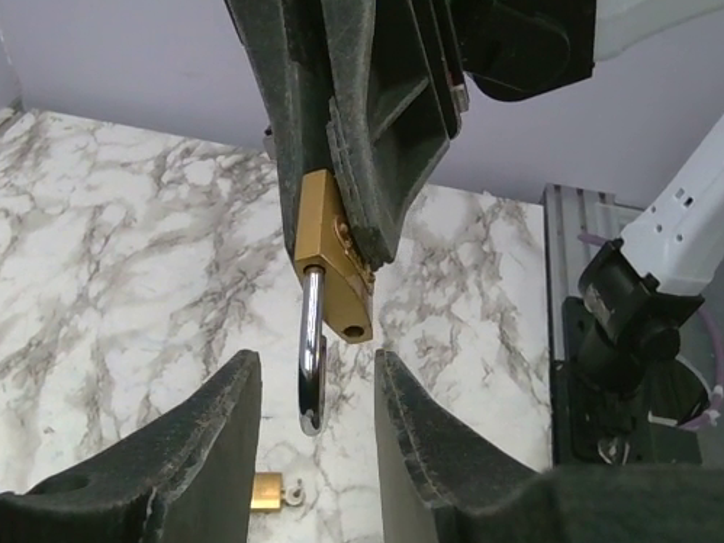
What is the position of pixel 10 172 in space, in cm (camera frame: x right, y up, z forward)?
(-42.6, 12.0, 75.0)

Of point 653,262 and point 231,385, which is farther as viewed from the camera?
point 653,262

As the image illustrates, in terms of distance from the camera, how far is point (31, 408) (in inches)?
20.42

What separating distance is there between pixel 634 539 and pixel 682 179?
1.630ft

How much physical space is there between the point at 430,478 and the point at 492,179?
804mm

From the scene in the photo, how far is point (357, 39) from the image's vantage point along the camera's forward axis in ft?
0.58

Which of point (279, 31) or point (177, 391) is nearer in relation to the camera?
point (279, 31)

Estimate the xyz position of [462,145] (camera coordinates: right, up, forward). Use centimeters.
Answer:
(12.9, 16.2, 82.2)

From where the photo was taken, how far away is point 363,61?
0.17 meters

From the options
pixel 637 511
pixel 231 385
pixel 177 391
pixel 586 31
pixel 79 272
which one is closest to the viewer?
pixel 637 511

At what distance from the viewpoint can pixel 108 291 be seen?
62.6 centimetres

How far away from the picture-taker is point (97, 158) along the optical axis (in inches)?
31.02

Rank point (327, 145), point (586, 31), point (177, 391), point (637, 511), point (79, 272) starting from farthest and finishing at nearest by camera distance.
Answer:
1. point (79, 272)
2. point (177, 391)
3. point (586, 31)
4. point (327, 145)
5. point (637, 511)

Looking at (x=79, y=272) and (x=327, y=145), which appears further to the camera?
(x=79, y=272)

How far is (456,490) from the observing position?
71 millimetres

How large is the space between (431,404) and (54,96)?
934mm

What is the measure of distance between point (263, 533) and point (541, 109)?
57.3 centimetres

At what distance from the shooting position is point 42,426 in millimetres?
508

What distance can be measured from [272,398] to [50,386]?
193 millimetres

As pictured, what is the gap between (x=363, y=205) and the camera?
16.3 cm

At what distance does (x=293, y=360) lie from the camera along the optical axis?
0.59 metres

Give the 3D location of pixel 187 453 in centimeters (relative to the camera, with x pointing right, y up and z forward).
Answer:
(-2.4, -2.5, 8.4)

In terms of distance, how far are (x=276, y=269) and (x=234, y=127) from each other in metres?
0.28
